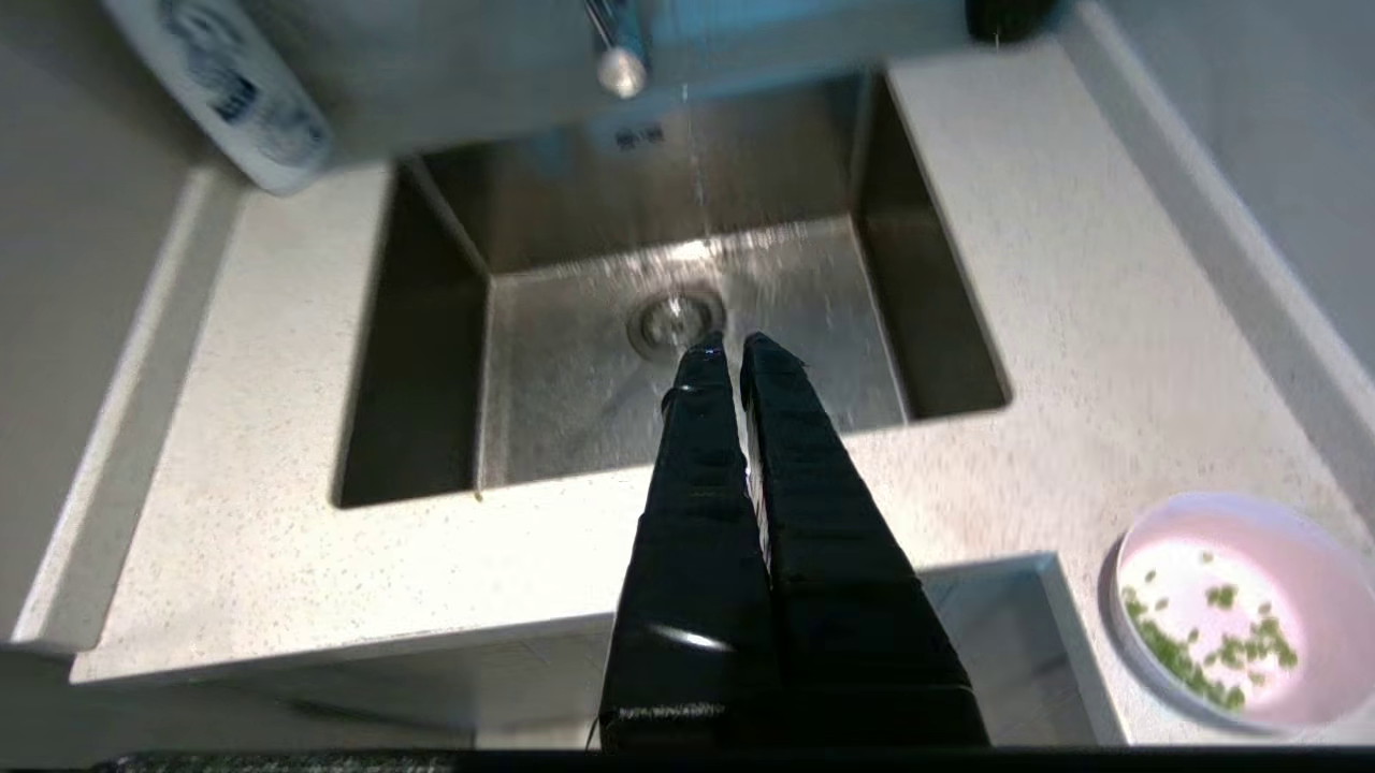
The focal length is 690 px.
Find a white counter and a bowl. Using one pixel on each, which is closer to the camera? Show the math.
White counter: at (1118, 321), depth ≈ 48.0 cm
Bowl: at (1234, 611), depth ≈ 37.9 cm
Depths: 37.9 < 48.0
Closer to the camera: bowl
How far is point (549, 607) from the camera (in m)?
0.439
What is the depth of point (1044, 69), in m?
0.608
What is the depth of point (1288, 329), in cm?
42.6
